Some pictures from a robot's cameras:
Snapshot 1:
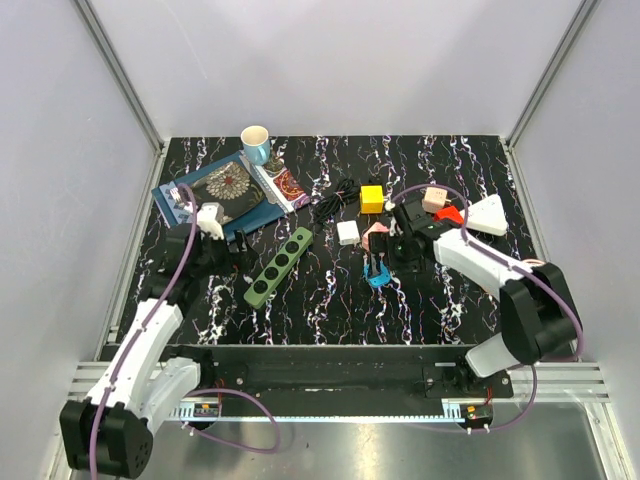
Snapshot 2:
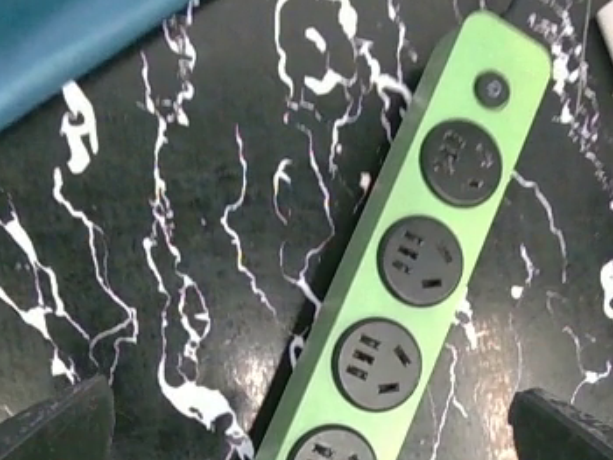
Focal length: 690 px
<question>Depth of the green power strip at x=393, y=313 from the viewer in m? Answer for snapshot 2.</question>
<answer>Somewhere near 0.266 m.</answer>
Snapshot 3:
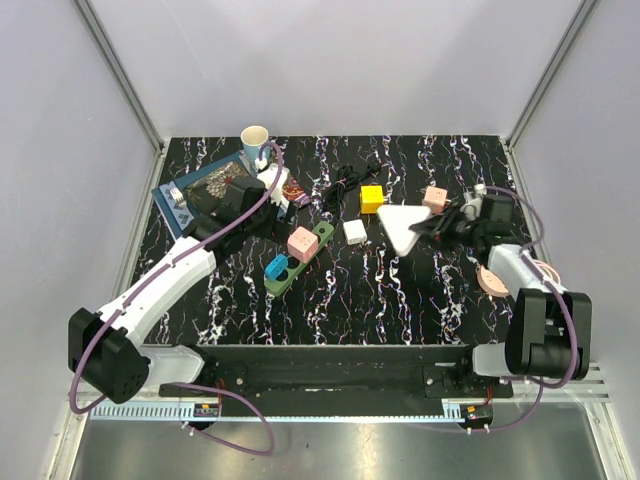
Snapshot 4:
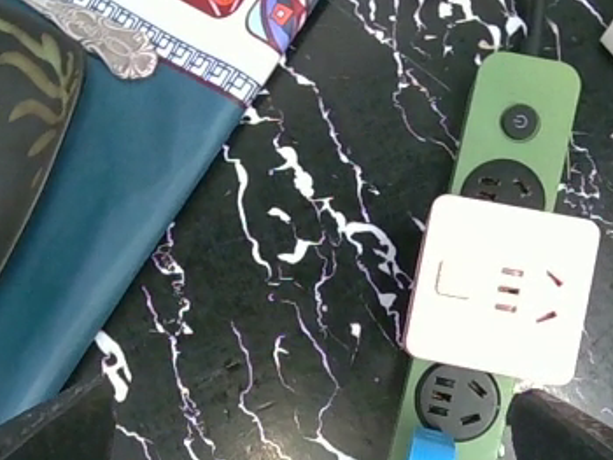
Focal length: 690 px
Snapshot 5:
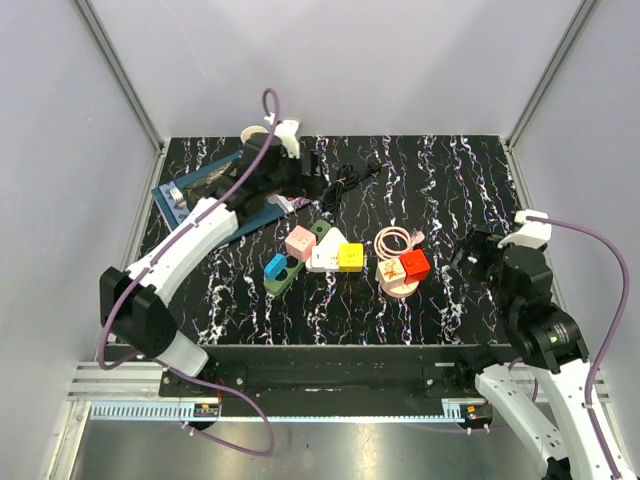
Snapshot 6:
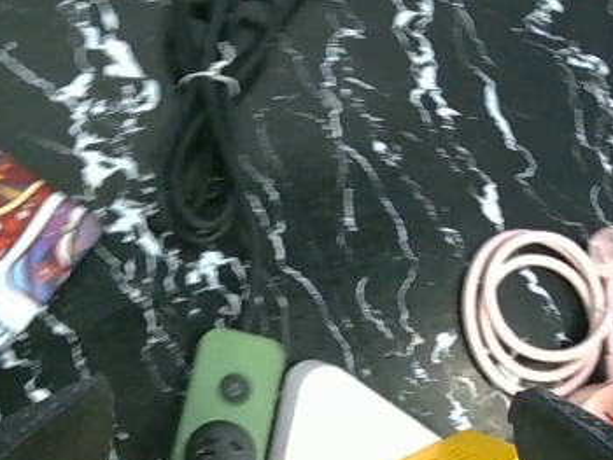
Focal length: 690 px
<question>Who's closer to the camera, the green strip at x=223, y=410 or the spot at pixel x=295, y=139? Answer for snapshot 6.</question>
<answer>It looks like the green strip at x=223, y=410 is nearer.</answer>
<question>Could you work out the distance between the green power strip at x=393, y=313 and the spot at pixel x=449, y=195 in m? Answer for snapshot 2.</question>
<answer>0.054 m or so.</answer>
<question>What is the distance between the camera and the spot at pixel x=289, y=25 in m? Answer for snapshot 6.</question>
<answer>It's roughly 0.460 m from the lens.</answer>
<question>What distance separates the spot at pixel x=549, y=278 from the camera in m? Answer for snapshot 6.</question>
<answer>About 0.453 m.</answer>
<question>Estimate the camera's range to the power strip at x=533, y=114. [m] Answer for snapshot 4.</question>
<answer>Close to 0.303 m.</answer>
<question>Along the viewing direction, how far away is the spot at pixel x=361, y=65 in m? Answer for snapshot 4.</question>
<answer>Somewhere near 0.349 m.</answer>
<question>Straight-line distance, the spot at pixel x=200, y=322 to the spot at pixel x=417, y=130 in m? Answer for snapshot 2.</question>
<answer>About 0.118 m.</answer>
